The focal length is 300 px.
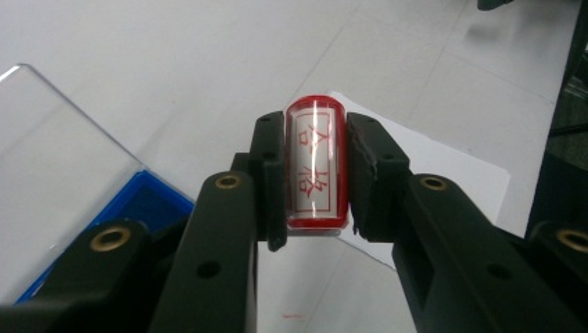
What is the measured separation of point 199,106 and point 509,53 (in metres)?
0.293

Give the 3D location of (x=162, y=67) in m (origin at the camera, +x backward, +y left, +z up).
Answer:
(-0.252, 0.110, 0.084)

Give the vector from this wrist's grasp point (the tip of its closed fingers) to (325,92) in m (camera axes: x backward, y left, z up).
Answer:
(-0.145, -0.021, 0.058)

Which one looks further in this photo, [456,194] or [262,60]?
[262,60]

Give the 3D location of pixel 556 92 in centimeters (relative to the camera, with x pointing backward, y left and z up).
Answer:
(-27.2, -23.9, 6.8)

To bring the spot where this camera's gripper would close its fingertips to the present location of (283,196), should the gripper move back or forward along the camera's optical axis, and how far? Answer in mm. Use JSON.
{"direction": "back", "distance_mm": 20}

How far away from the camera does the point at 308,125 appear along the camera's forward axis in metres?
0.106

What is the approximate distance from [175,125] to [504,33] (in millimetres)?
323

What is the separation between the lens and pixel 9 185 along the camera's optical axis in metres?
0.205

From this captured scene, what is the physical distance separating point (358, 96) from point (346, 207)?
171 mm

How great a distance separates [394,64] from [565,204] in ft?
0.882

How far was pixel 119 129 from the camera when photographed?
0.227 meters

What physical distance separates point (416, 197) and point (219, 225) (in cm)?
4.7

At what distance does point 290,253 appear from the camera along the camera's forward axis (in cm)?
20.0

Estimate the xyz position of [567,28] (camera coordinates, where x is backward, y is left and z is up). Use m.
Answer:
(-0.307, -0.280, 0.142)

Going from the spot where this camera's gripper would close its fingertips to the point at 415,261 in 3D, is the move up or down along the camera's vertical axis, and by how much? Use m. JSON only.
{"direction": "down", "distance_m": 0.029}

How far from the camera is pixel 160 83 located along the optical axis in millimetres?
245

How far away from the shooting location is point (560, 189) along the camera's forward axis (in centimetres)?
35.2

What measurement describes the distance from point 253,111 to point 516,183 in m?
0.213

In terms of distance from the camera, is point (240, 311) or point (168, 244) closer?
point (240, 311)

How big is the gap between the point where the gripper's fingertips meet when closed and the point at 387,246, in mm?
128

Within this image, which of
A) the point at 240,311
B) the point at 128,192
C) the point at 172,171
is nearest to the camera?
the point at 240,311

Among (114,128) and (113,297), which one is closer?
(113,297)

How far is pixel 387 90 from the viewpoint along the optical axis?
25.8cm

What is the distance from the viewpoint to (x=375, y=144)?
90mm

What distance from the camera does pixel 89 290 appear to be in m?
0.049

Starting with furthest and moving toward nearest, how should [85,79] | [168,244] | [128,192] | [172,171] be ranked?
[85,79] > [172,171] > [128,192] > [168,244]
